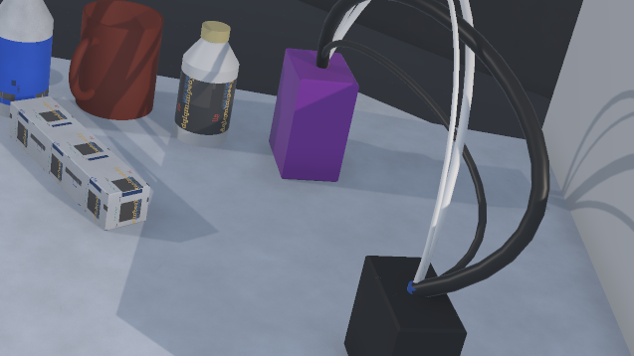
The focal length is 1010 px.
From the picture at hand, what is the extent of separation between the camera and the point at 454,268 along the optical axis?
765mm

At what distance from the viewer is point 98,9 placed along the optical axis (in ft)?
3.712

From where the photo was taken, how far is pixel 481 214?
2.546ft

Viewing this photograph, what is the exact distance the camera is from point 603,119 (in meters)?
1.075

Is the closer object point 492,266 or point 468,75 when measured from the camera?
point 492,266

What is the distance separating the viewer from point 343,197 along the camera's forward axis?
106.6 centimetres

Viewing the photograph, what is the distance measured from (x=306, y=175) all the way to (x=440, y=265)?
0.605 ft

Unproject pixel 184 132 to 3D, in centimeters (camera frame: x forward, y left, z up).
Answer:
(110.2, 14.4, 4.9)

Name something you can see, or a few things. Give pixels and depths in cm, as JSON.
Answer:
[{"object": "bottle", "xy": [206, 89], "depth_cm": 107.2}, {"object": "box", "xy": [79, 162], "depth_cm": 95.0}]

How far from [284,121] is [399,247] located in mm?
190

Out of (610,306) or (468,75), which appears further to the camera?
(610,306)

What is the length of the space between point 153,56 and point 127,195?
0.787 feet

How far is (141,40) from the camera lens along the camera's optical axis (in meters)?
1.086

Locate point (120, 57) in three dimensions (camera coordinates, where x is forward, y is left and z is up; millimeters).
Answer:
(1086, 211, 130)

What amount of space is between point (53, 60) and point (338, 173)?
397mm

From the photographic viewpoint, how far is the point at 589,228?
1.066m

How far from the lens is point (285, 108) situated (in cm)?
107.5
